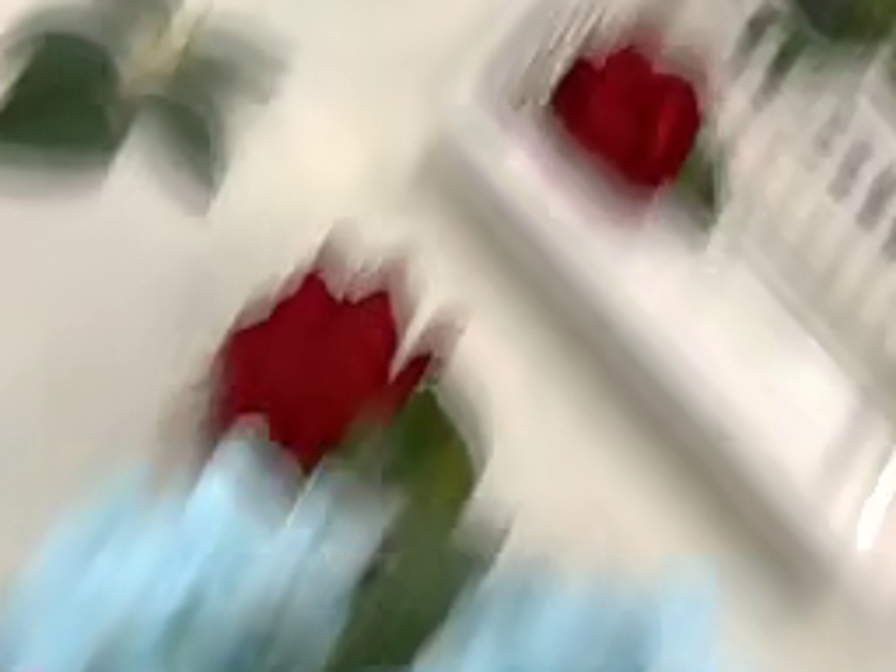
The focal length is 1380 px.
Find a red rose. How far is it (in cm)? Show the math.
Location: (642, 127)
Edge pixels: (572, 64), (687, 156)
Apparent size = √((687 − 572)² + (156 − 64)²) = 147 px
Real size ≈ 8.1 cm
Depth = focal length × real size ÷ apparent size = 1380 × 8.1 ÷ 147 = 76.0 cm
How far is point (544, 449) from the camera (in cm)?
61.8
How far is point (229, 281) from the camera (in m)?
0.538
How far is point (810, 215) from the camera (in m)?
0.872
